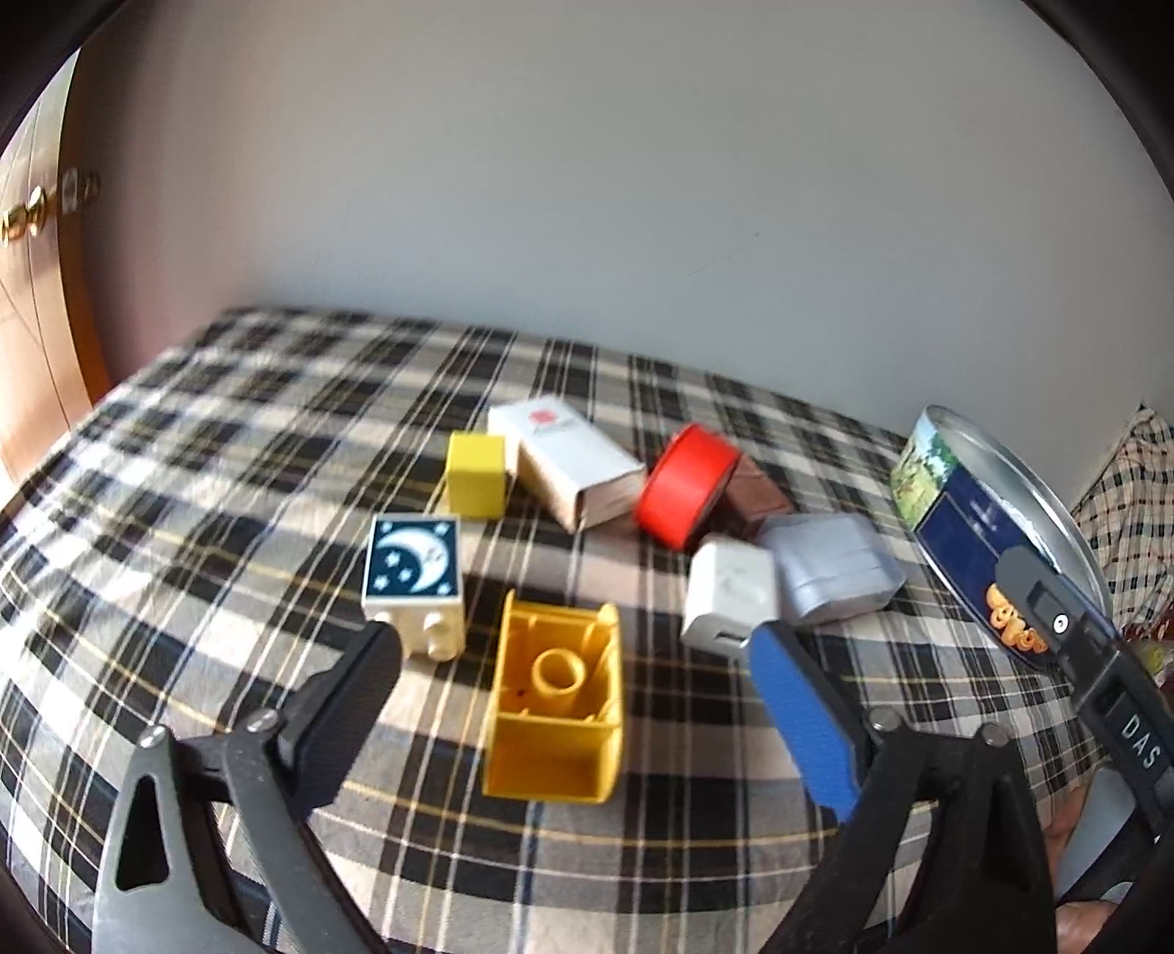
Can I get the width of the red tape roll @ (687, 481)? 2.9 centimeters
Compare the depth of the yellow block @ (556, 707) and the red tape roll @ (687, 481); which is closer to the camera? the yellow block
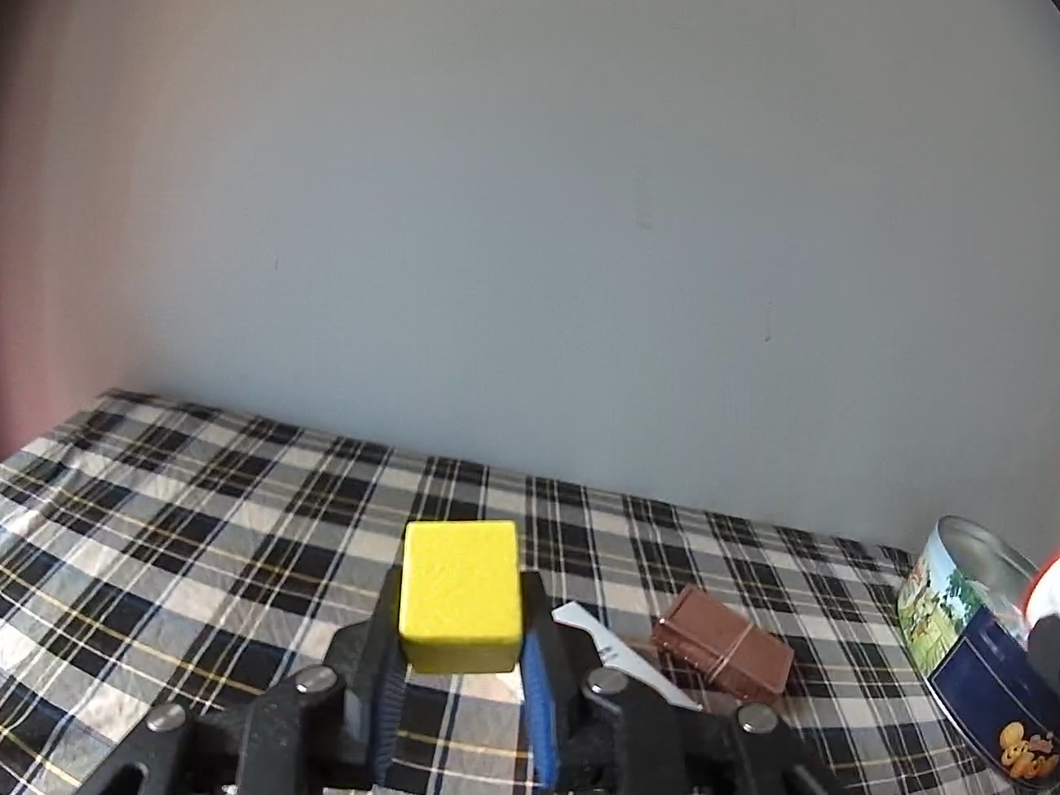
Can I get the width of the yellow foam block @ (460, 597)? 2.5 centimeters
